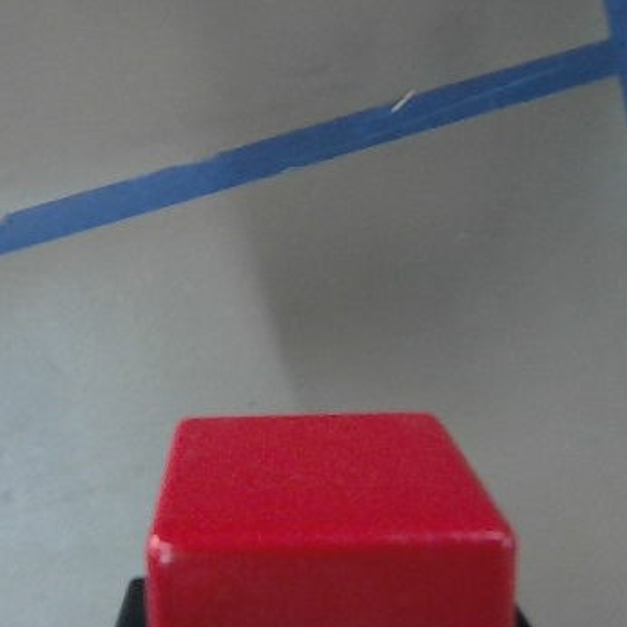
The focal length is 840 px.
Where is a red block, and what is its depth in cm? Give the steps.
Pixel: (332, 553)
Edge pixels: (149, 582), (513, 582)
Size in pixels = 513 − 149 = 364 px
Real size ≈ 5.0 cm
Depth = focal length × real size / size in pixels = 840 × 5.0 / 364 = 11.5 cm
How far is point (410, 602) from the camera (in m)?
0.116
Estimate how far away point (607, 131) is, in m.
0.231
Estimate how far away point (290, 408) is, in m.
0.238
